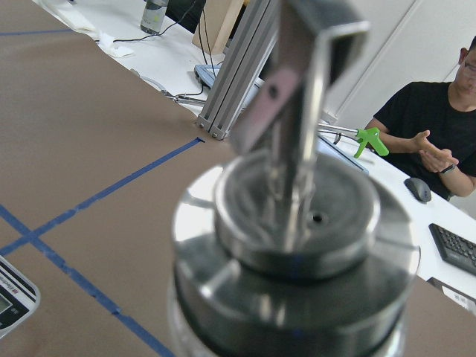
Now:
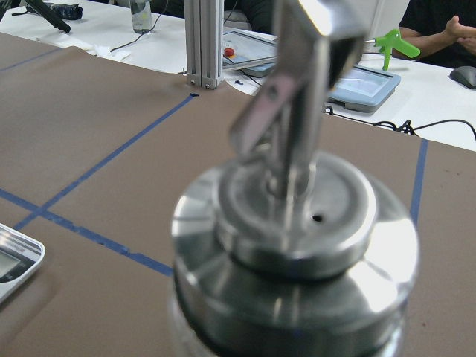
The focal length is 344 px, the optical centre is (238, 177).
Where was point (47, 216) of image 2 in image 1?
[38, 246]
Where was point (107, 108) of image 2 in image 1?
[113, 126]
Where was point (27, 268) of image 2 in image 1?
[19, 317]
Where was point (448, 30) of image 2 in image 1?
[415, 140]
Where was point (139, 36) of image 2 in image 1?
[145, 36]
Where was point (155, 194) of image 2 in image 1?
[152, 248]
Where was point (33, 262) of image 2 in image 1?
[27, 310]
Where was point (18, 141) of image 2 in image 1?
[15, 138]
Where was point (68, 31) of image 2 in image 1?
[72, 0]
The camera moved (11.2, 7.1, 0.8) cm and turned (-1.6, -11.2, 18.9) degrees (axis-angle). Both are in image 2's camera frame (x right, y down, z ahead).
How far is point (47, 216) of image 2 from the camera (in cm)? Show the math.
In image 1: (38, 246)
Lens distortion: small
Without the rotation = (38, 246) rotated by (1.6, 11.2, -18.9) degrees = (147, 276)
Parallax in x = 147 - 47 = 100 px
Pixels from centre = 147 - 238 = -91 px
Depth = (focal length × move right - pixels from centre × move ahead) / parallax = (344 × 11.2 - (-91) × 0.8) / 100 = (3852.8 - (-72.8)) / 100 = 3925.6 / 100 = 39.3 cm
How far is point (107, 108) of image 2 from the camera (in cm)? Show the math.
In image 1: (113, 126)
Lens distortion: small
Without the rotation = (113, 126) rotated by (1.6, 11.2, -18.9) degrees = (173, 150)
Parallax in x = 173 - 107 = 66 px
Pixels from centre = 173 - 238 = -65 px
Depth = (focal length × move right - pixels from centre × move ahead) / parallax = (344 × 11.2 - (-65) × 0.8) / 66 = (3852.8 - (-52)) / 66 = 3904.8 / 66 = 59.2 cm
